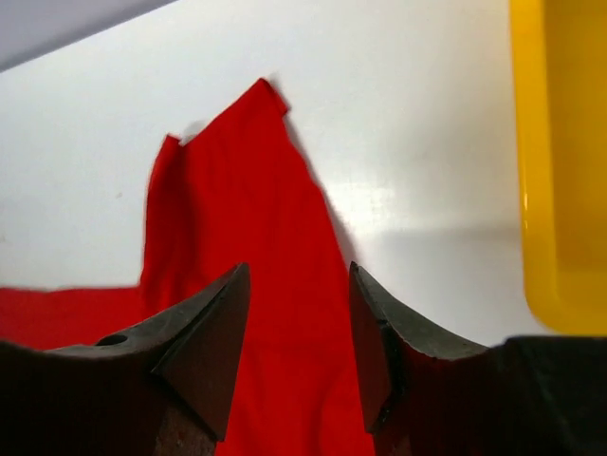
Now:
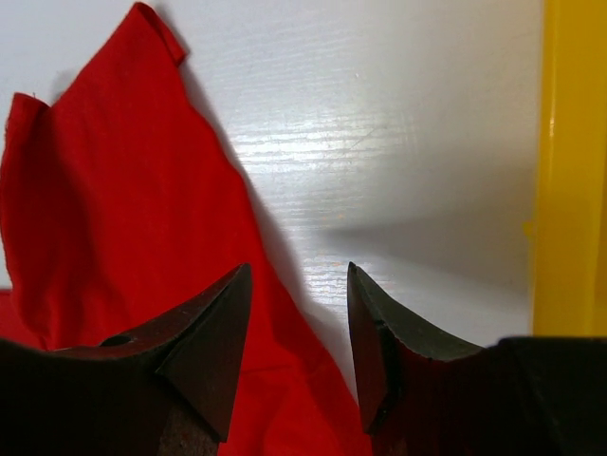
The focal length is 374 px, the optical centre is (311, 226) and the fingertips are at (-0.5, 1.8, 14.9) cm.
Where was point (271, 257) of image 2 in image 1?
[341, 252]
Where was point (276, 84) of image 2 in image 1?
[350, 128]
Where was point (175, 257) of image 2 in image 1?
[265, 253]
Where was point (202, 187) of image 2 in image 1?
[292, 199]
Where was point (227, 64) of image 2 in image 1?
[316, 116]
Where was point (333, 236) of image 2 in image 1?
[387, 235]
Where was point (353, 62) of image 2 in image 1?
[402, 114]
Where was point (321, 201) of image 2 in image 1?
[378, 210]
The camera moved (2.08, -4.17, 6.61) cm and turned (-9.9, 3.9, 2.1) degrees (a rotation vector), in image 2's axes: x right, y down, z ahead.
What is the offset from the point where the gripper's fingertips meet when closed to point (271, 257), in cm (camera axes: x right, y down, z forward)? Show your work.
Same point in image 1: (341, 252)
Lens distortion: small
With the camera's turn undone = (341, 252) rotated by (9.9, -3.9, -2.1) degrees = (315, 187)
Parallax in y = 187 - 257 = -70 px
Pixels from centre = 187 - 226 = -39 px
Depth = (focal length * move down - pixels from centre * move ahead) / parallax = (374 * (-4.17) - (-39) * 6.61) / (-70) = (-1559.58 - (-257.79)) / (-70) = -1301.79 / (-70) = 18.6 cm
Right of the camera = (x - centre x) * depth / focal length = (271 - 311) * 18.6 / 374 = -2.0 cm
Down from the camera = (y - centre y) * depth / focal length = (257 - 226) * 18.6 / 374 = 1.5 cm
From the fingertips = (right, down, depth) - fingertips = (-2.0, 1.5, 18.6) - (-0.5, 1.8, 14.9) = (-1.5, -0.3, 3.7) cm
Between the fingers? no
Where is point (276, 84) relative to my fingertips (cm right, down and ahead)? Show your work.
Same point in image 1: (350, 128)
Lens distortion: small
With the camera's turn undone = (350, 128) rotated by (9.9, -3.9, -2.1) degrees = (321, 55)
Parallax in x = 321 - 276 = 45 px
Pixels from centre = 321 - 311 = 10 px
Depth = (focal length * move right - pixels from centre * move ahead) / parallax = (374 * 2.08 - 10 * 6.61) / 45 = (777.92 - 66.1) / 45 = 711.82 / 45 = 15.8 cm
Right of the camera = (x - centre x) * depth / focal length = (276 - 311) * 15.8 / 374 = -1.5 cm
Down from the camera = (y - centre y) * depth / focal length = (84 - 226) * 15.8 / 374 = -6.0 cm
From the fingertips = (right, down, depth) - fingertips = (-1.5, -6.0, 15.8) - (-0.5, 1.8, 14.9) = (-1.0, -7.8, 0.9) cm
Between the fingers? no
